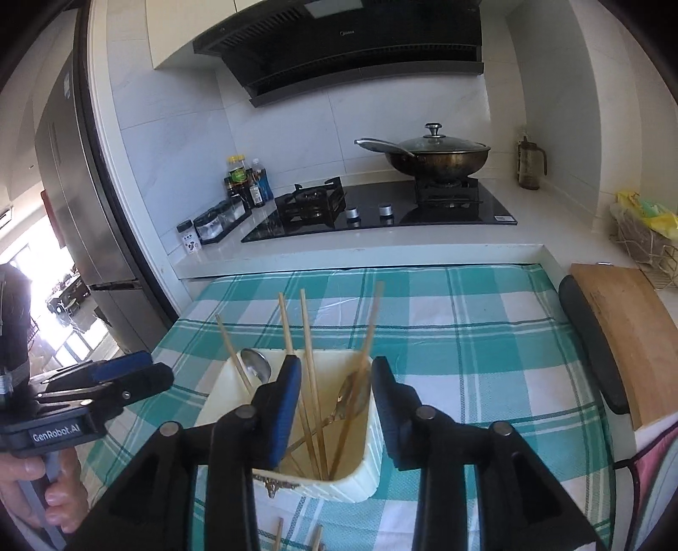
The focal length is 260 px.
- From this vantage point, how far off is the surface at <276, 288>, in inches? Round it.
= 23
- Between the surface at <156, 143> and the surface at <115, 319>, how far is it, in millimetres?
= 1051
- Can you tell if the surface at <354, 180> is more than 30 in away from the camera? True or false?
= True
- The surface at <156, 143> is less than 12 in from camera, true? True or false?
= False
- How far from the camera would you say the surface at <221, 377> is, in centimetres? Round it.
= 24
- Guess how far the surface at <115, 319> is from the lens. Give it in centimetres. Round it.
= 109
